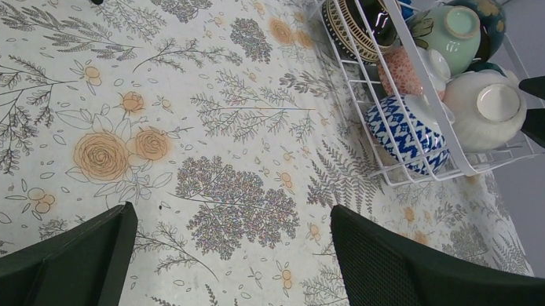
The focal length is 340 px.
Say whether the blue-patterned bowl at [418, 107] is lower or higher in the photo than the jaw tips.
Higher
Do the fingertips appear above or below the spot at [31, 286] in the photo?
Above
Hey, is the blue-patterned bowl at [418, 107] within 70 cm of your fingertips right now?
Yes
